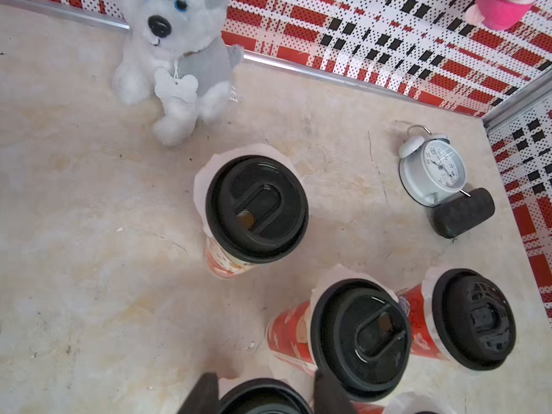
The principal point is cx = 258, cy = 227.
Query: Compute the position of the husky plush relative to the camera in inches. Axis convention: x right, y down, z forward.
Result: (-3.7, -7.0, 11.9)
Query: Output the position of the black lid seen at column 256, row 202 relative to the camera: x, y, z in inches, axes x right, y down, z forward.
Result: (-0.3, -0.8, 8.9)
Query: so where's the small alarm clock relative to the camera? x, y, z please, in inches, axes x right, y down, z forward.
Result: (12.2, -4.4, 20.6)
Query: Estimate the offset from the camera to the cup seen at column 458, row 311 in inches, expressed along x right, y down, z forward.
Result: (7.0, 2.8, 10.1)
